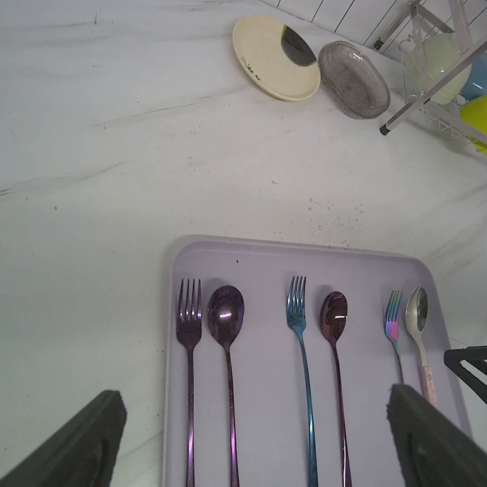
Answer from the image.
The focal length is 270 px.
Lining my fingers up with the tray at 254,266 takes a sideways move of 2 cm right.
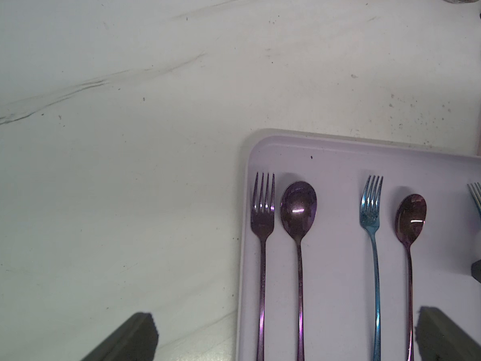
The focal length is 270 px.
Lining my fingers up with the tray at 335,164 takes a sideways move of 8 cm right.
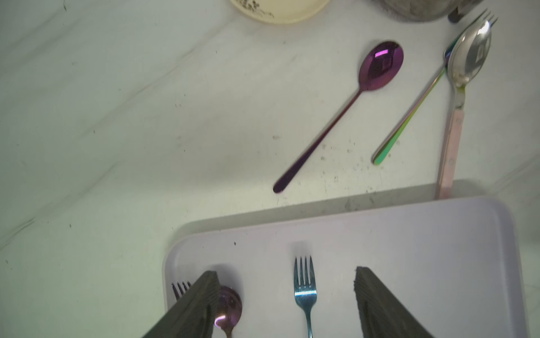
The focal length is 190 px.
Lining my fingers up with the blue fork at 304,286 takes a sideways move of 3 cm right.
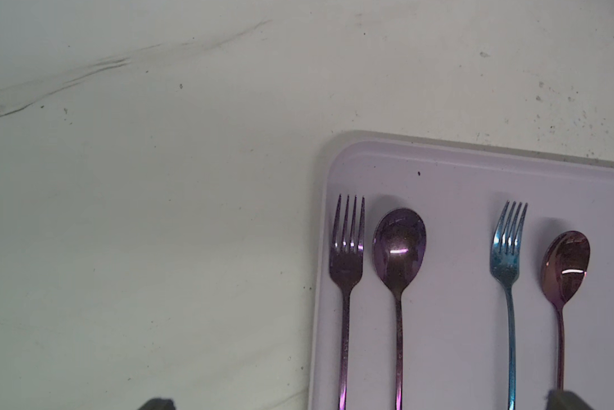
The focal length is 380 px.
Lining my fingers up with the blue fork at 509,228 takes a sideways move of 13 cm right.
